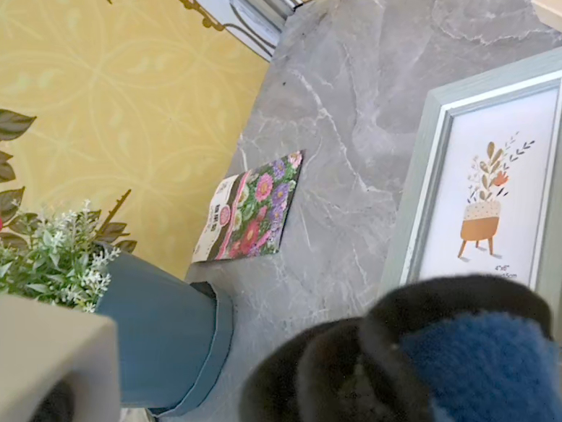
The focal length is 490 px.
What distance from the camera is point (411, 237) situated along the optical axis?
0.343m

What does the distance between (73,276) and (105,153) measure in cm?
23.7

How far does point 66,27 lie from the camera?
0.637m

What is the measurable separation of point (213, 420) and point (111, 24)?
43.7 centimetres

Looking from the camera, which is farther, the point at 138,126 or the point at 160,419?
the point at 138,126

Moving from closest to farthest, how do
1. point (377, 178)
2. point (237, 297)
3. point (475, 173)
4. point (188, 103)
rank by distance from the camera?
1. point (475, 173)
2. point (377, 178)
3. point (237, 297)
4. point (188, 103)

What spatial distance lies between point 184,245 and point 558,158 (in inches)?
20.07

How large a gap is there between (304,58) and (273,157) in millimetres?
129

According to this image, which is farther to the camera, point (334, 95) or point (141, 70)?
point (141, 70)

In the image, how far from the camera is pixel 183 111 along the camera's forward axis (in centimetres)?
69.5

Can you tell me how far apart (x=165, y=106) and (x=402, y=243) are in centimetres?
42.6

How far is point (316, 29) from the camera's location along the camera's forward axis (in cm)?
63.6

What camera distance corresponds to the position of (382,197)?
0.414 meters

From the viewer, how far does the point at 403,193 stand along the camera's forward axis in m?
0.365

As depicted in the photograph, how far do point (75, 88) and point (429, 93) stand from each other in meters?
0.415

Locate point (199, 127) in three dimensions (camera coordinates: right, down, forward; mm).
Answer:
(-94, -98, 705)

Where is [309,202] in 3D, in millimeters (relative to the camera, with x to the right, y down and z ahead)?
(32, -7, 496)

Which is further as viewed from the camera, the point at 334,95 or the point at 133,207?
the point at 133,207

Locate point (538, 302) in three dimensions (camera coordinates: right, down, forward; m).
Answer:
(0.048, 0.016, 0.082)

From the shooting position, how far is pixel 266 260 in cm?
50.8

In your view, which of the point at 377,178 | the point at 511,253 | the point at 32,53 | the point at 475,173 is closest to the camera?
the point at 511,253

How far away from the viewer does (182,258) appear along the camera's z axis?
0.686m

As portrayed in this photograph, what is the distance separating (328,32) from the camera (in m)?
0.612
